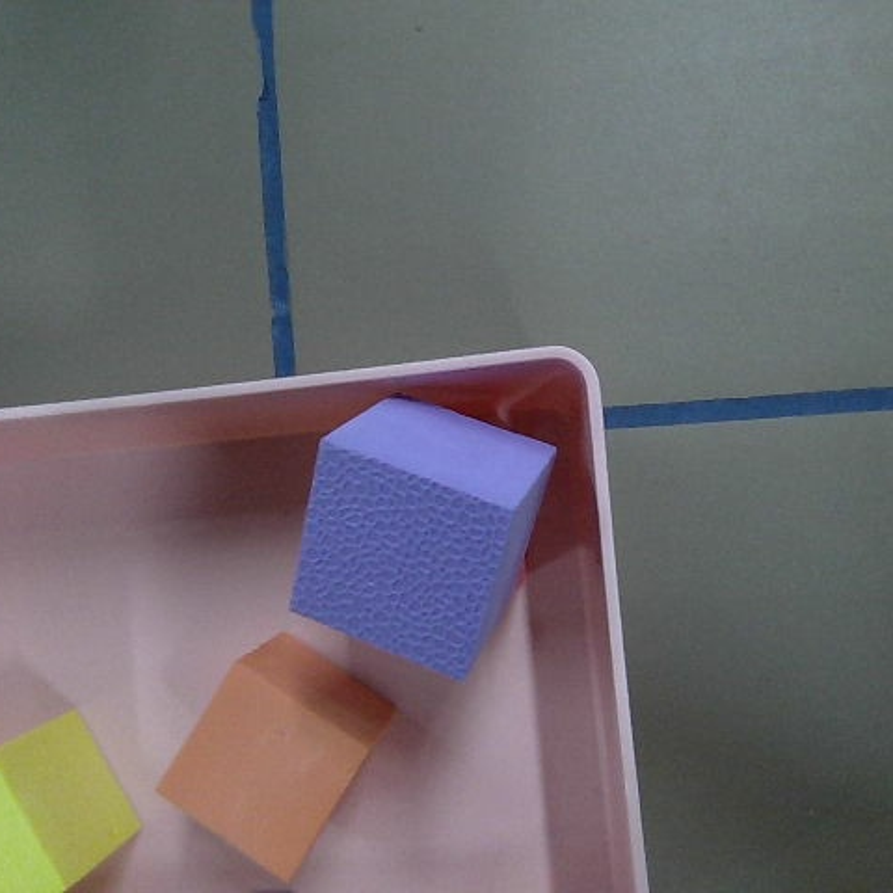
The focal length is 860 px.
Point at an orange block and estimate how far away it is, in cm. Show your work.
Position in the image: (279, 745)
Opposite edges: (207, 708), (343, 793)
Apparent size = √((343 - 207)² + (793 - 708)²) = 160 px
Physical size ≈ 6.2 cm
Distance = focal length · physical size / apparent size = 860 · 6.2 / 160 = 33.3 cm
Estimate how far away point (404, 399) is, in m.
0.321
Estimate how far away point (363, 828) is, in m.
0.385
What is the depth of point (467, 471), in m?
0.286
